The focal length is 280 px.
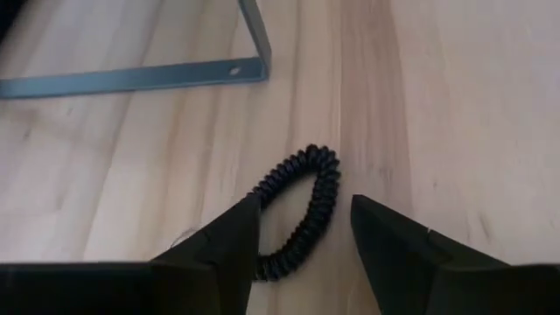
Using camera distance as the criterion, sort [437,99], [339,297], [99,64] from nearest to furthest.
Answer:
[339,297], [437,99], [99,64]

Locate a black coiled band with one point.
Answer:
[297,210]

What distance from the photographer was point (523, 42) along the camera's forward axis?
12.2 centimetres

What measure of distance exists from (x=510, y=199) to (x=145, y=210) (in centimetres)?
14.9

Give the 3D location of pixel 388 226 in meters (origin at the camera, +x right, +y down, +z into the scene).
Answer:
(0.029, 0.018, 0.077)

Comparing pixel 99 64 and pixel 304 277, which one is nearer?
pixel 304 277

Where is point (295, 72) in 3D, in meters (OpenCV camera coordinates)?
(0.007, -0.044, 0.143)

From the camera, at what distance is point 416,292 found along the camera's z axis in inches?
2.54

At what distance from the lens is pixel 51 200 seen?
146 mm

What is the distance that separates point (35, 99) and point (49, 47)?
0.04m

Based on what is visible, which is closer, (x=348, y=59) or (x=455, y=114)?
(x=455, y=114)

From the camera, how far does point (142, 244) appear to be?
125 mm

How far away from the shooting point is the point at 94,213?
137 mm

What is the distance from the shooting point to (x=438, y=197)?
10.6 centimetres

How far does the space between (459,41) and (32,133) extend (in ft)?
0.78

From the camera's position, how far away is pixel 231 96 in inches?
5.73

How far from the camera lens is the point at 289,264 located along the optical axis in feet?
0.34

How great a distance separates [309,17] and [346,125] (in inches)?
2.78
